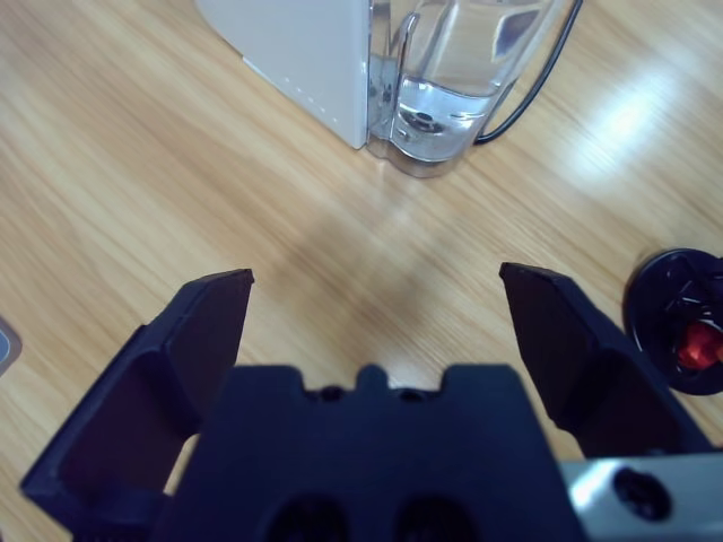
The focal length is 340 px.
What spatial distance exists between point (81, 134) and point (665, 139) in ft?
1.56

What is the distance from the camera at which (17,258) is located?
0.787 ft

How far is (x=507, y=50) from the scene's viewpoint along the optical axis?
0.15 m

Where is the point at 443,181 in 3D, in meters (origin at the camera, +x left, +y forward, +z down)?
(-0.057, 0.263, -0.083)

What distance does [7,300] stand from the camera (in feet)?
0.77

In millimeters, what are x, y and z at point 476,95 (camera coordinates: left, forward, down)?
(-57, 183, -105)

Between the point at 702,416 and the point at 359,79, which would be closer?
the point at 359,79

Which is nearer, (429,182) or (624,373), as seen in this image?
(624,373)

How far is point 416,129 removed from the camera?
21.6 cm

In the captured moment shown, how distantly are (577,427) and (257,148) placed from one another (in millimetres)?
267

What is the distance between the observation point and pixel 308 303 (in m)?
0.24

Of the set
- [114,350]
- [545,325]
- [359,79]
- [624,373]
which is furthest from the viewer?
[114,350]

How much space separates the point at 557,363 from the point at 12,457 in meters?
0.34

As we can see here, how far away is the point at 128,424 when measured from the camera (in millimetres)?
66

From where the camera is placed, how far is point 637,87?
28.3cm

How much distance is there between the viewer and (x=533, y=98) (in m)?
0.27

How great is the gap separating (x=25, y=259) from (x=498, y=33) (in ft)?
1.10

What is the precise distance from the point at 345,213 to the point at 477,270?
109mm

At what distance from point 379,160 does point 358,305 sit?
4.53 inches

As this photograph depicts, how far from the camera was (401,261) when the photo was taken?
25.2cm

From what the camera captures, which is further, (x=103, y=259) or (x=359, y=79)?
(x=103, y=259)

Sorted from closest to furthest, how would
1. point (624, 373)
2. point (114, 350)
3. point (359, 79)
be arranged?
point (624, 373)
point (359, 79)
point (114, 350)

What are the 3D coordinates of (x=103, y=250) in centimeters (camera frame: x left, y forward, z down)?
(19.6, 24.4, -2.7)
